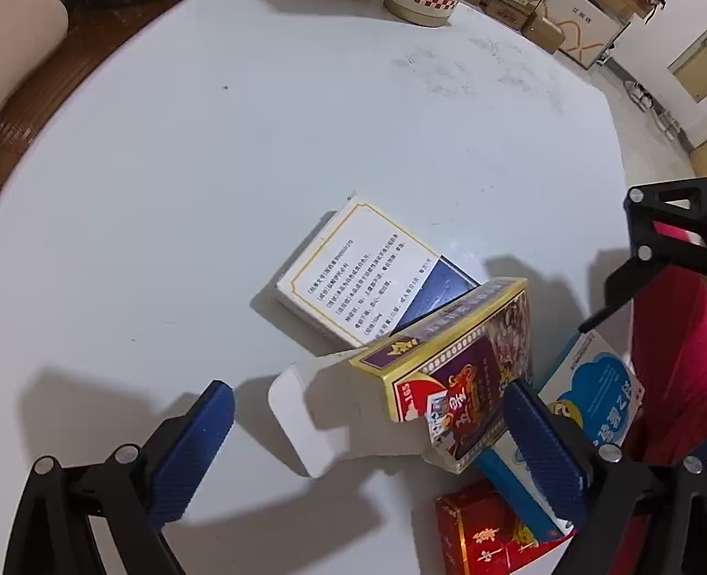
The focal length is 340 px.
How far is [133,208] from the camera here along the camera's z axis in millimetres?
151

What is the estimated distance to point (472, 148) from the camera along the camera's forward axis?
206mm

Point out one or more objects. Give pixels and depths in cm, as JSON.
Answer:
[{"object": "red box", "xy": [481, 540], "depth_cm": 11.6}, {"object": "white round table", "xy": [204, 164], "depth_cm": 16.6}]

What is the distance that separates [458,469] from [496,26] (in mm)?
427

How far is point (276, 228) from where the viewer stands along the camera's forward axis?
16.4 centimetres

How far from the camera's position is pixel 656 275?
4.26 inches

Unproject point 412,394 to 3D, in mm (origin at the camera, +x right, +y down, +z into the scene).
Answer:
(18, 33, 99)

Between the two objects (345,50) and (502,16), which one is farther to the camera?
(502,16)

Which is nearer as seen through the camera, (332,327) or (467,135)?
(332,327)

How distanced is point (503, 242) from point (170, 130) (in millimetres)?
214

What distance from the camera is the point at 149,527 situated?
45mm

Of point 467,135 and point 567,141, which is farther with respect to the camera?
point 567,141

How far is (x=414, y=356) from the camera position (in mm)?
100

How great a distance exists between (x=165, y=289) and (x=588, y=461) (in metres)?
0.175

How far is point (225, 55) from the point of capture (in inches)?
7.56

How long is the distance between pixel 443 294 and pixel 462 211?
66 mm

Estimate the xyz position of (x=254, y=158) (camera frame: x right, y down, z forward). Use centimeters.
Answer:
(-5.5, -7.1, 17.2)

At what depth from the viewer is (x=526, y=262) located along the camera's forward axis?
18.9cm
